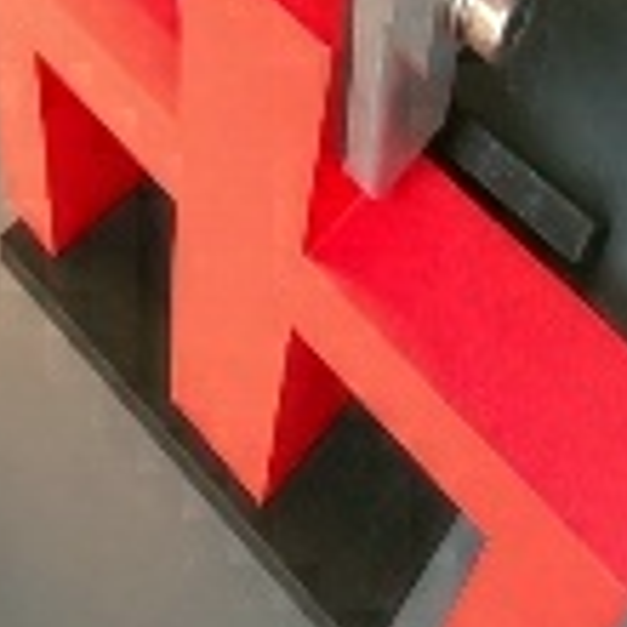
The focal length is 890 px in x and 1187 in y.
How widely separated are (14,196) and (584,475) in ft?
0.500

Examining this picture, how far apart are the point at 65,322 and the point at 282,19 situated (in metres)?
0.111

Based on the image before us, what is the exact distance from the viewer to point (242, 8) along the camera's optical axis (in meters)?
0.131

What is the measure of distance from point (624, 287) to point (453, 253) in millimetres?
71

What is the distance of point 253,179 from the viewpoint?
5.83 inches

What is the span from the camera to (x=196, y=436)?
206mm

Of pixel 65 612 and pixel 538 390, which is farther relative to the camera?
pixel 65 612

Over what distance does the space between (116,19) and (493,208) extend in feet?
0.253

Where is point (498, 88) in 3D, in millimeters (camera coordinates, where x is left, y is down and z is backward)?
(-44, -40, -211)

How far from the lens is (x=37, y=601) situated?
26.9 centimetres

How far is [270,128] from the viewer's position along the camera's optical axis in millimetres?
139

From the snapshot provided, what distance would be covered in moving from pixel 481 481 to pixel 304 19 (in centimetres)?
5.9

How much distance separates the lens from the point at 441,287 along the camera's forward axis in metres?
0.147

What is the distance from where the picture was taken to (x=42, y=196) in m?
0.213

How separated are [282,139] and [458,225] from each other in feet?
0.114

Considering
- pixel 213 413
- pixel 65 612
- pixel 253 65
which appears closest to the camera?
pixel 253 65

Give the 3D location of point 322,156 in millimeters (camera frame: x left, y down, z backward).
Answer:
(-1, -18, -136)

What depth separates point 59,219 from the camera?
219mm

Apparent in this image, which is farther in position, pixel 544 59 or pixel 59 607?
pixel 59 607

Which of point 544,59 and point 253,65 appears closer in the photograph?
point 253,65

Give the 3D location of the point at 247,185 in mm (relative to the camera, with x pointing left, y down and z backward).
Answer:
(11, -16, -149)

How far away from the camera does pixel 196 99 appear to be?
0.149 m

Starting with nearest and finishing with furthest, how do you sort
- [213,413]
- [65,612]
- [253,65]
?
[253,65], [213,413], [65,612]
